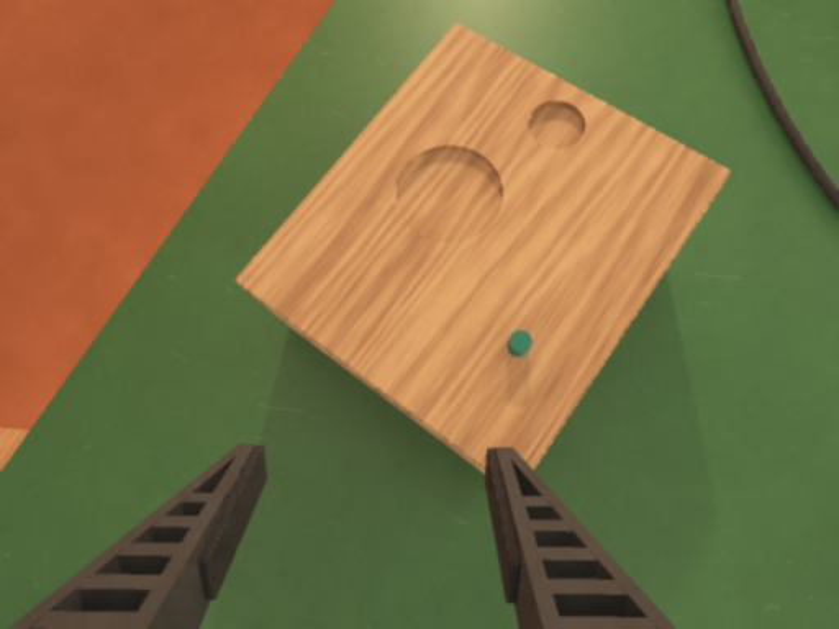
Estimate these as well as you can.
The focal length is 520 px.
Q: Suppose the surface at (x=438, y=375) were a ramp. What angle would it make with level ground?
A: 0°.
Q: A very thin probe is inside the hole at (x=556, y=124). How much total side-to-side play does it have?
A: 0.022 metres.
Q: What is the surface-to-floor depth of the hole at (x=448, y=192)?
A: 0.003 metres.
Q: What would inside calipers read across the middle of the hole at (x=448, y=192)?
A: 0.041 metres.
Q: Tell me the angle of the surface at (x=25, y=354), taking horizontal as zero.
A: 90°.
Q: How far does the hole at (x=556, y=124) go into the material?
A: 0.004 metres.
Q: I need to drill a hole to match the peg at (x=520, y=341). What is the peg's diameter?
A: 0.008 metres.
